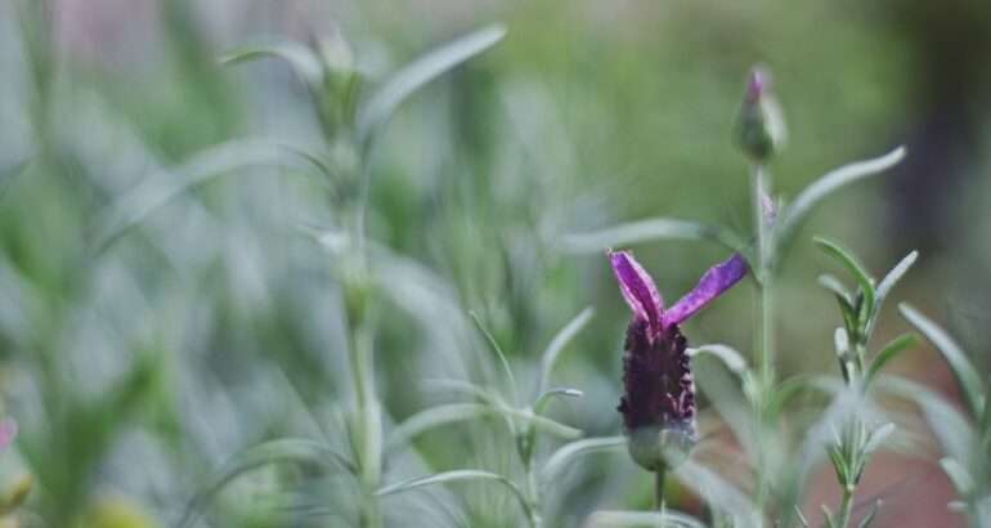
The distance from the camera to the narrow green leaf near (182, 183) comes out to 48.1 centimeters.
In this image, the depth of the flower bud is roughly 38.6 centimeters.
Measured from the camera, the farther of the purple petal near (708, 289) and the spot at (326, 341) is the spot at (326, 341).
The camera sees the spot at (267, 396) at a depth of 62.1 centimeters.
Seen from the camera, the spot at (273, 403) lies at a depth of 61.5 centimeters.
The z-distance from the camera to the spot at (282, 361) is 65.9 centimeters.
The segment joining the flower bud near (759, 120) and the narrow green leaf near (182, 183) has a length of 13.9 centimeters.
